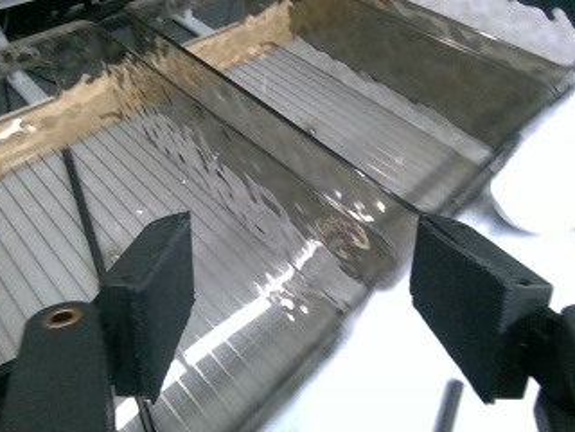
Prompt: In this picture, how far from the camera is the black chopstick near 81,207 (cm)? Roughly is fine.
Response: 25 centimeters

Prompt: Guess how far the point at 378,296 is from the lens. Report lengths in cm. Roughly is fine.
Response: 24 centimeters

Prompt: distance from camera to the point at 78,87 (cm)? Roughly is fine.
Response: 28 centimeters

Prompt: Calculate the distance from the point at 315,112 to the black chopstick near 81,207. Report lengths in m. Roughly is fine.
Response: 0.20 meters

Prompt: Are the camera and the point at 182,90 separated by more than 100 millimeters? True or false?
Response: true

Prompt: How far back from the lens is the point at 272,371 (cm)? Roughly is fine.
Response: 20 centimeters

